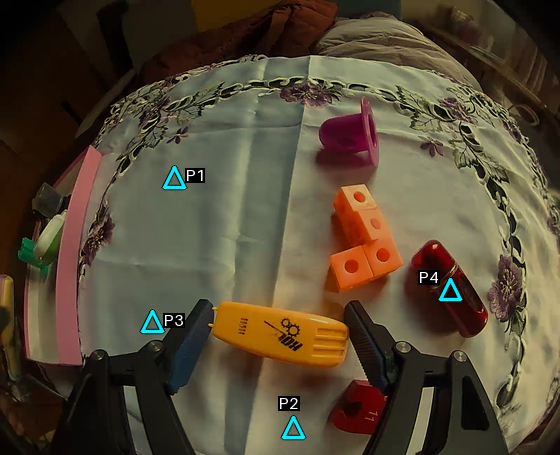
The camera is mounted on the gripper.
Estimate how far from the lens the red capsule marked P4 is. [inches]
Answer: about 3.7 in
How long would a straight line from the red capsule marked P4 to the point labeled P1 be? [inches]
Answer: about 9.0 in
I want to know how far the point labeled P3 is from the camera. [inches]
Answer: about 5.1 in
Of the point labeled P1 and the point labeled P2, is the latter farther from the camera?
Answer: no
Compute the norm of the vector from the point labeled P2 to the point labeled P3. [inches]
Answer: about 4.7 in
